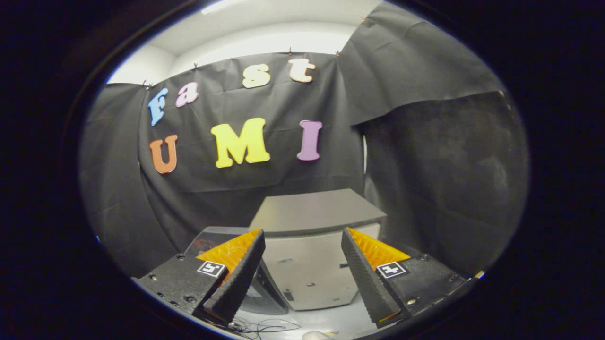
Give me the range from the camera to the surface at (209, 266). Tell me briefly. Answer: I'd say 6.9 cm.
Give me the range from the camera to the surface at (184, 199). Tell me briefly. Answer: I'd say 88.8 cm.
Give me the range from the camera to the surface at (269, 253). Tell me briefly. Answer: I'd say 37.4 cm.
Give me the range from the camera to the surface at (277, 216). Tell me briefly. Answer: I'd say 47.8 cm.
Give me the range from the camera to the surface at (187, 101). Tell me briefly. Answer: I'd say 75.5 cm.
